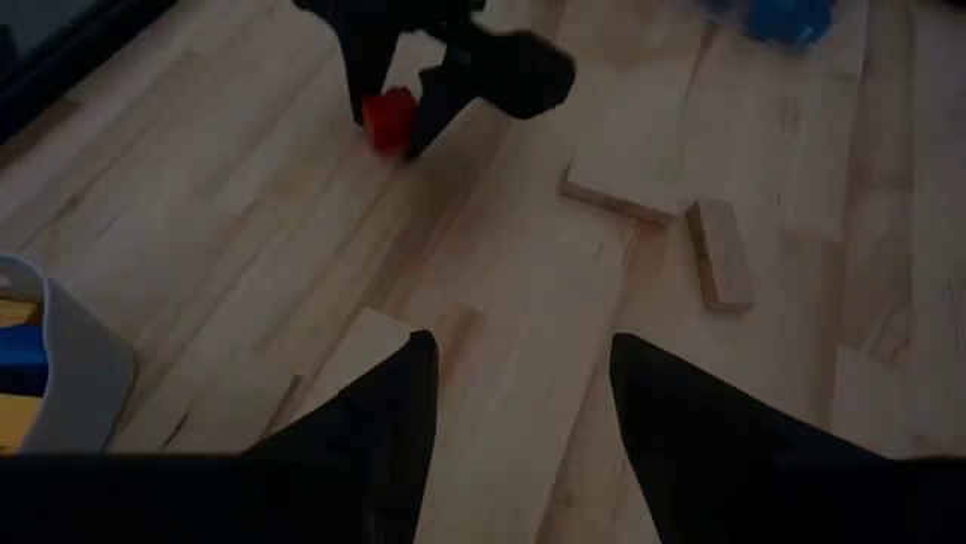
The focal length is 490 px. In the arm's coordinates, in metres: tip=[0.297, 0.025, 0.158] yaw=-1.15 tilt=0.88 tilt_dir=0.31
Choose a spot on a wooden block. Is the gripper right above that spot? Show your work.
Wooden block: pixel (713, 221)
Where the gripper would land: (466, 472)
Error right in the picture ≈ 0.156 m
Error up in the picture ≈ 0.153 m
Picture right, in the arm's axes = (cos(yaw), sin(yaw)) = (cos(-1.15), sin(-1.15)) = (0.408, -0.913)
Picture up, in the arm's axes = (-sin(yaw), cos(yaw)) = (0.913, 0.408)
Move = error right × picture right + error up × picture up = 0.156 × (0.408, -0.913) + 0.153 × (0.913, 0.408) = (0.203, -0.080) m
New position = tip + move = (0.297, 0.025) + (0.203, -0.080) = (0.500, -0.055) m
Length of the move = √(0.203² + (-0.080)²) = 0.218 m
Lined up (within 0.02 m)? 0.218 ≥ 0.02, so no
